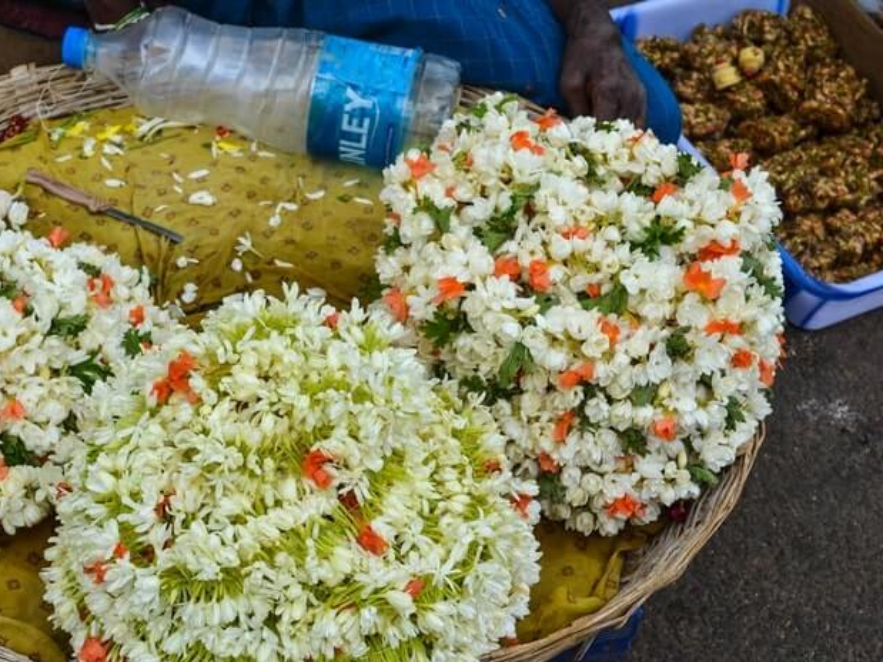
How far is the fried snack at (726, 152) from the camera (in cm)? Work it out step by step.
Edge pixels: (703, 157), (752, 151)
Physical span ≈ 18.2 cm
Span in the image = √((752 − 703)² + (157 − 151)²) = 49 px
Focal length ≈ 1090 px
Depth = focal length × physical span / span in the image = 1090 × 18.2 / 49 = 404.9 cm
